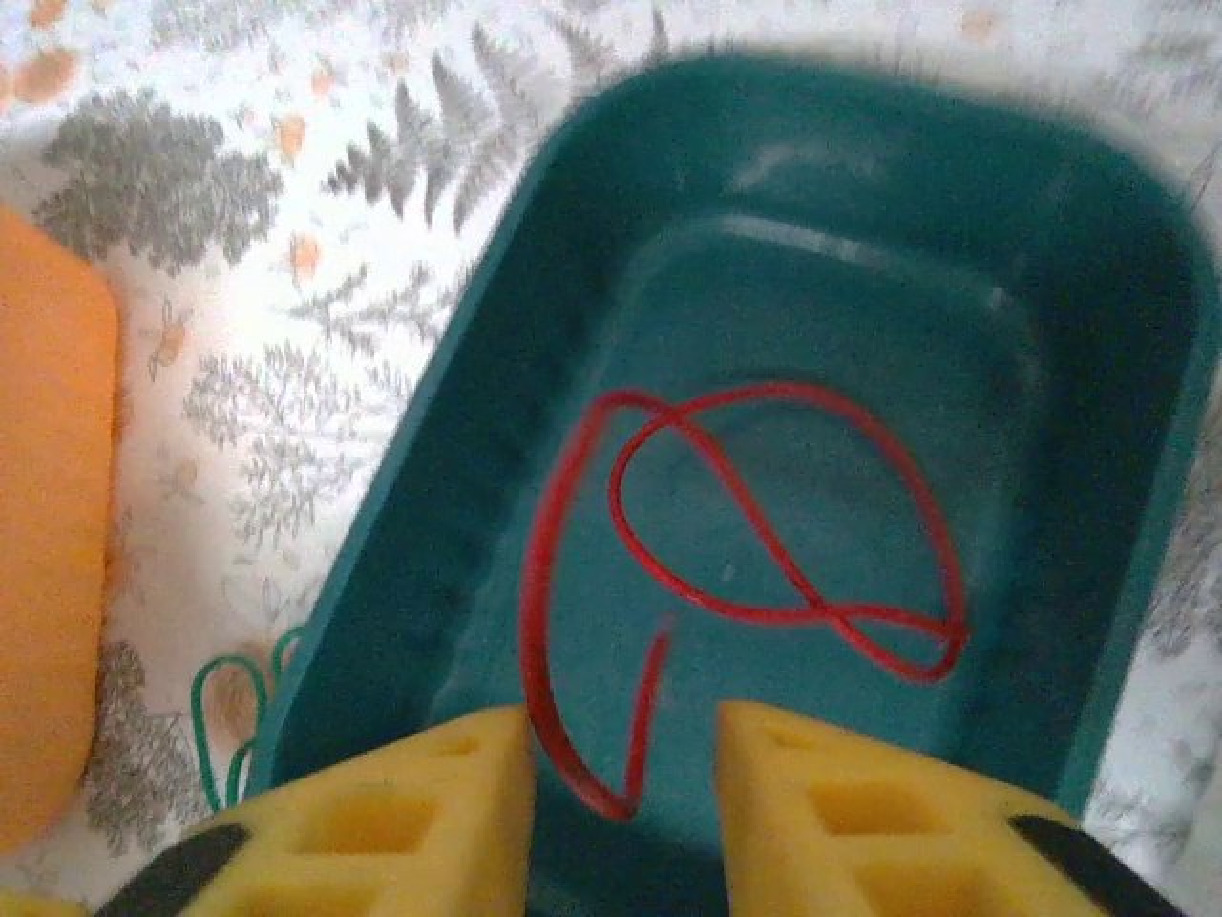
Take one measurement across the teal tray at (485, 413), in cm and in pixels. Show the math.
True size ≈ 16.4 cm
Edge pixels: (430, 364), (1132, 650)
Size in pixels = √((1132 − 430)² + (650 − 364)²) = 758 px
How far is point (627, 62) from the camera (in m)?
0.277
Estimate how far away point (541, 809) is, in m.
0.215
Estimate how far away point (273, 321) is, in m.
0.280
